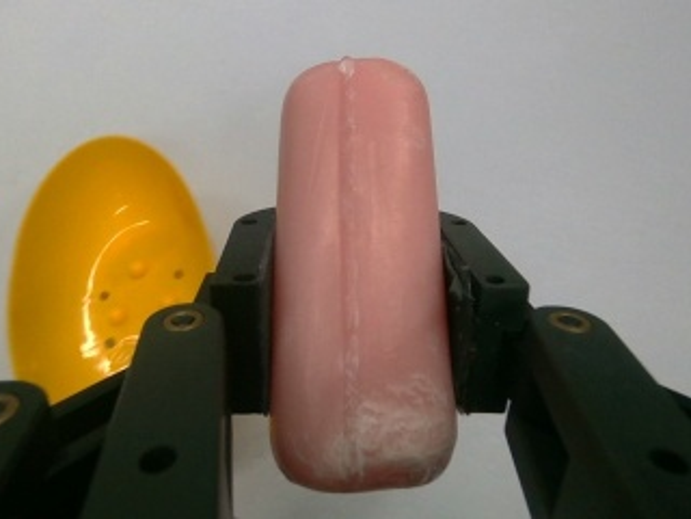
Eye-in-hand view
> What's the camera's distance to the yellow egg-shaped half shell seen at (111, 264)?
[1] 45.6 centimetres
[2] 19.2 centimetres
[3] 12.4 centimetres
[4] 29.6 centimetres
2
> What's the as-the-crow-flies distance from the point at (111, 362) to the yellow egg-shaped half shell seen at (111, 264)?
[1] 1.9 centimetres
[2] 4.1 centimetres
2
> Less than 10 centimetres between the lens and the point at (376, 427)?
[1] No
[2] Yes
2
> what is distance between the point at (37, 370) and the point at (186, 42)
[1] 176.2 centimetres
[2] 41.6 centimetres
[3] 20.2 centimetres
[4] 85.7 centimetres
3
> So how far away from us is the point at (294, 398) in this picture?
[1] 5.1 centimetres
[2] 12.8 centimetres
[3] 3.2 centimetres
[4] 8.1 centimetres
4
> Along the camera's depth axis, how much farther is the point at (186, 42) than the point at (426, 444)?
[1] 8.9 centimetres
[2] 4.1 centimetres
[3] 19.2 centimetres
3
> How far is the point at (37, 370) from where the picture was taken?
[1] 34.4 centimetres
[2] 23.2 centimetres
[3] 15.7 centimetres
[4] 51.1 centimetres
3
> the depth at the point at (111, 362)?
[1] 3.7 centimetres
[2] 8.2 centimetres
[3] 1.7 centimetres
[4] 17.9 centimetres
4
